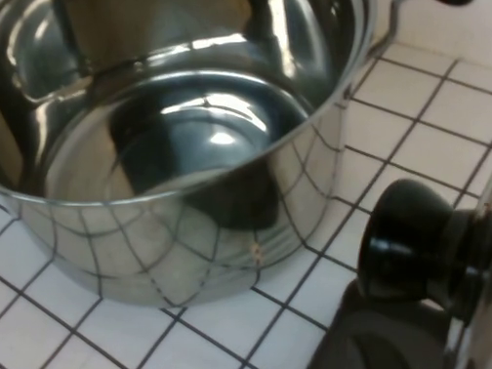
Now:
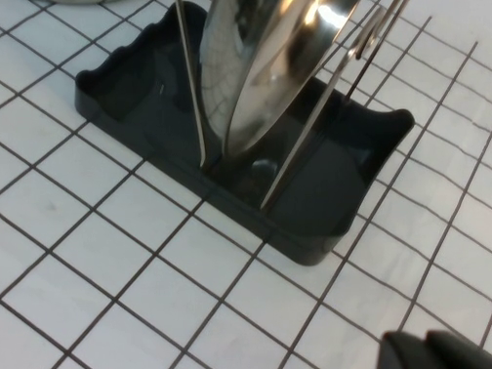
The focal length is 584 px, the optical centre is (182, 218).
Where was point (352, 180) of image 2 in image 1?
out of view
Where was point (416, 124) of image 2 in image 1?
out of view
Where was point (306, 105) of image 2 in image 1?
out of view
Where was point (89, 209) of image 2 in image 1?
out of view
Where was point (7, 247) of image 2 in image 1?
out of view
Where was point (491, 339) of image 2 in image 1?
out of view
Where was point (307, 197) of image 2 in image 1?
out of view
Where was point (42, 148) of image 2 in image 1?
out of view
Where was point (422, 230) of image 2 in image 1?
out of view
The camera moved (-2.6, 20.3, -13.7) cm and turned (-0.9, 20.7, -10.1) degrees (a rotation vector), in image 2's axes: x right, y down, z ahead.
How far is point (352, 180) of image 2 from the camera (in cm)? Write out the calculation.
Match in image 1: out of view, so can't triangulate
Depth ≈ 42.5 cm
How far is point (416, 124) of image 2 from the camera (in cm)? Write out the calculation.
Match in image 1: out of view, so can't triangulate
Depth ≈ 48.1 cm
